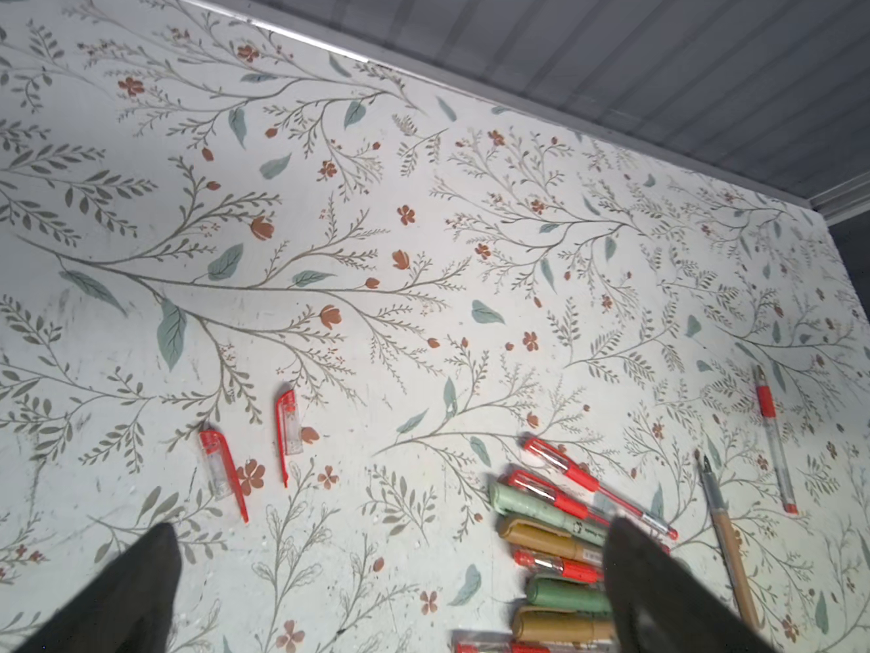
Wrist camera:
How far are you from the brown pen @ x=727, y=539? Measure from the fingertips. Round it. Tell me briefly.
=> Approximately 42 centimeters.
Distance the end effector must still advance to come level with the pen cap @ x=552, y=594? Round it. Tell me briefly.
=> Roughly 11 centimeters.
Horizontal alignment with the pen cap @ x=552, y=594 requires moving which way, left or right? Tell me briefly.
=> My answer: right.
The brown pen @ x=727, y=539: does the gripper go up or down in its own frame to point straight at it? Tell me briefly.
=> Move down.
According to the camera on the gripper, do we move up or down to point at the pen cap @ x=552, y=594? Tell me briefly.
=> Down in the wrist-cam view.
